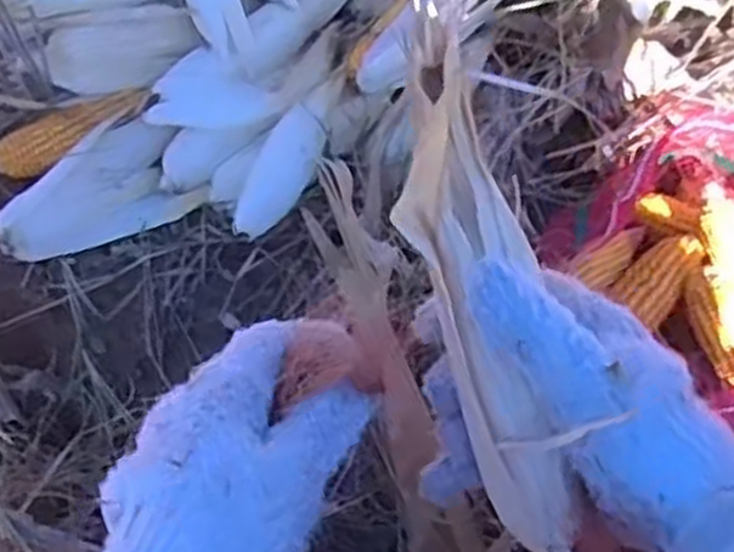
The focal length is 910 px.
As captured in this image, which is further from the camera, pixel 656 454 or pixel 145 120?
pixel 145 120

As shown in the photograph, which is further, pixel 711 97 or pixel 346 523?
pixel 711 97

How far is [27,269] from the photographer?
0.787 m

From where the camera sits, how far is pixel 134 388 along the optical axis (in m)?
0.767

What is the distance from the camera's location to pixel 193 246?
2.569ft

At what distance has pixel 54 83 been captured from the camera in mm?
805

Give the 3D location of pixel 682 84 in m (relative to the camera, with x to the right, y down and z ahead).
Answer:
(0.274, -0.166, 0.835)

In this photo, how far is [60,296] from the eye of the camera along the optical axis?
78.7 centimetres

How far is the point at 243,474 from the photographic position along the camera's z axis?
32.4cm

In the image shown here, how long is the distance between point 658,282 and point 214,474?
0.533 metres

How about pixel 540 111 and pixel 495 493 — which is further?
pixel 540 111

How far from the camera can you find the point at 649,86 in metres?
0.822

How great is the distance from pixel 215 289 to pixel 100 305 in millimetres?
101

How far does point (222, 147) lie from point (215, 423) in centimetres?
52.0

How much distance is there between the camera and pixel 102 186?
78.6cm

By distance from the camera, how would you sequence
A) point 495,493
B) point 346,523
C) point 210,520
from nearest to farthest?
1. point 210,520
2. point 495,493
3. point 346,523

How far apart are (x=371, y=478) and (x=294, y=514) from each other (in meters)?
0.414

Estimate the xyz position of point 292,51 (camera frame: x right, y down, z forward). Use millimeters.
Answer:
(-68, -201, 830)

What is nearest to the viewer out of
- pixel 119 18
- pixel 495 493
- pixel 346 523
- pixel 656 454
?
pixel 656 454

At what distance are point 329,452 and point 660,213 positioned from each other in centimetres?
57.0

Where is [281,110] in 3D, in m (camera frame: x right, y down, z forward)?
(-0.077, -0.146, 0.813)

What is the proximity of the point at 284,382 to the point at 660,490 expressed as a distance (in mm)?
149

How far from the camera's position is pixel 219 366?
35.9 cm
